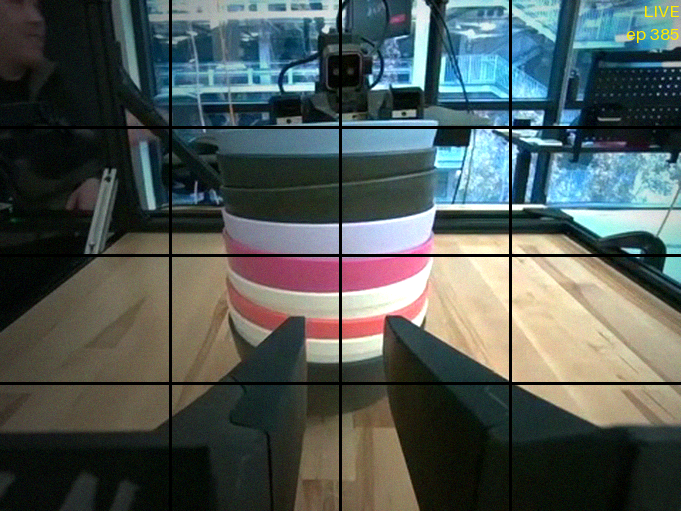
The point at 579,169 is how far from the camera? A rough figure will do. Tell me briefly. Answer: Looks like 388 cm.
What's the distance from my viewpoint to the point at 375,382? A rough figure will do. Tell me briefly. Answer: About 32 cm from the camera.
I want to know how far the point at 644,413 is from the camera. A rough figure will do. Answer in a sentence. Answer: That's 37 cm.
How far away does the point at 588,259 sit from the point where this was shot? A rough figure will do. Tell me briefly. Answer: About 67 cm.
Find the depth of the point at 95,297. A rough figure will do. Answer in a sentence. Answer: It's 53 cm away.
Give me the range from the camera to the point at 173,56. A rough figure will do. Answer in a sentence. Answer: The point at 173,56 sits about 337 cm away.
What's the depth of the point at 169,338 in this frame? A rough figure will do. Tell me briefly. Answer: About 45 cm from the camera.
